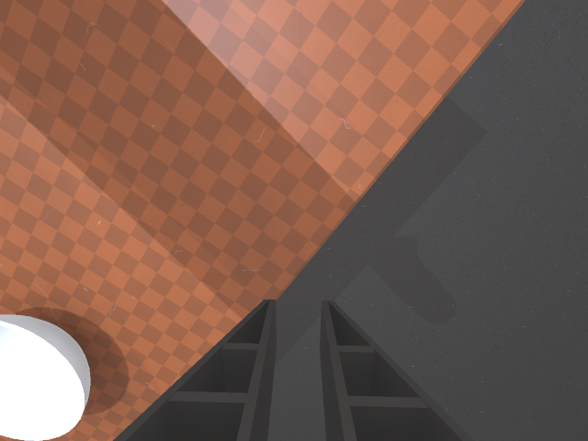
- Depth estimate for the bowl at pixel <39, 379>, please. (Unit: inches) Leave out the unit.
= 6.6
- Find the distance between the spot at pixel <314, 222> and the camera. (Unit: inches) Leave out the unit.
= 5.3
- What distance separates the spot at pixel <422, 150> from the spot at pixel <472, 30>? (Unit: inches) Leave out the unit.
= 30.2
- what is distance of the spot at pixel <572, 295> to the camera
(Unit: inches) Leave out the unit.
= 35.8
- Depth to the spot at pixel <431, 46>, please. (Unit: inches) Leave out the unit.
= 4.4
